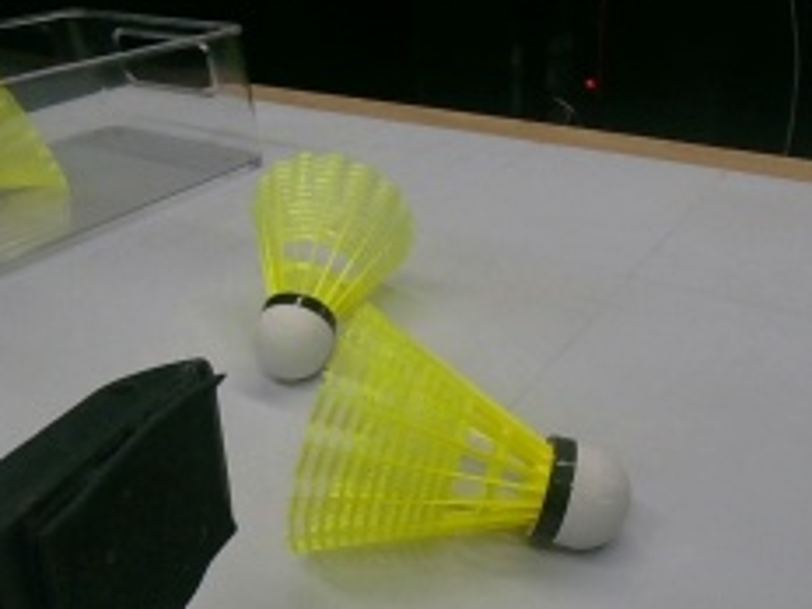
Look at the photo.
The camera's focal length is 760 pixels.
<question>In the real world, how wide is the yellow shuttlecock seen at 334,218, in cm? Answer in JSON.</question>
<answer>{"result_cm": 5.1}</answer>
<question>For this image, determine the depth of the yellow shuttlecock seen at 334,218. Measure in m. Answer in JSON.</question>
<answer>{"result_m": 0.276}</answer>
